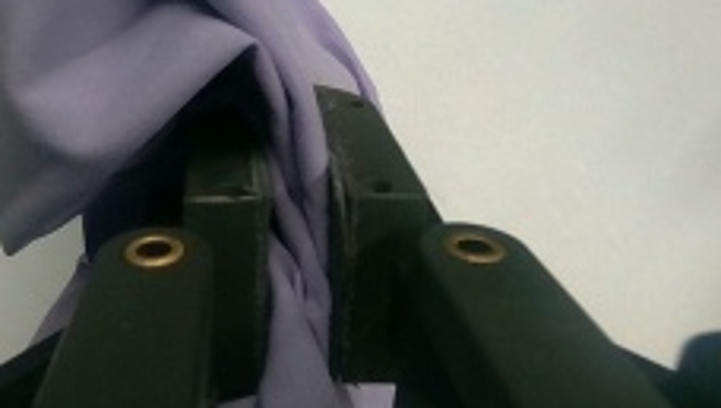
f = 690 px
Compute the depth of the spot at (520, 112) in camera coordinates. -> Looks like 13.8 inches.
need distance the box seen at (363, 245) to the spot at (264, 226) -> I can't find the box in this picture.
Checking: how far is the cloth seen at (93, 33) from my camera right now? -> 3.8 inches, roughly.
